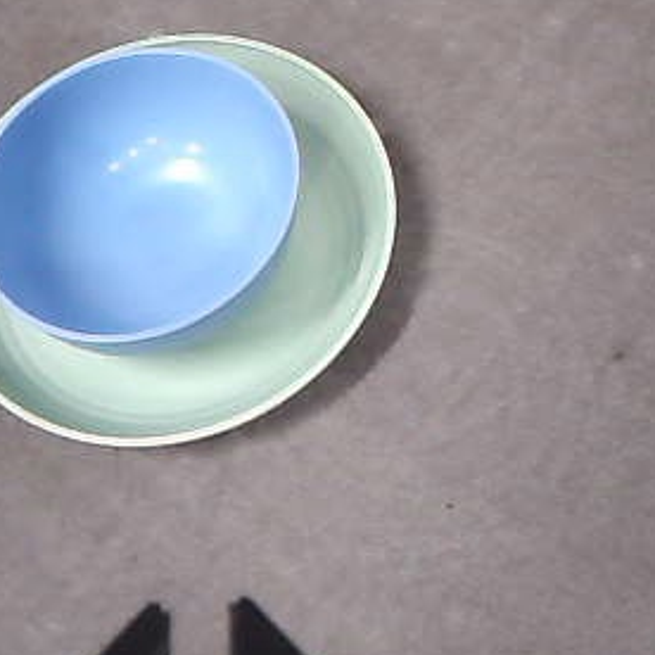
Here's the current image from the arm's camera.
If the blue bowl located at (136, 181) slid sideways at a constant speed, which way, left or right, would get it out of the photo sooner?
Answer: Left
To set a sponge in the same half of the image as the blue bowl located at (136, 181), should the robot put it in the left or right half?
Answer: Left
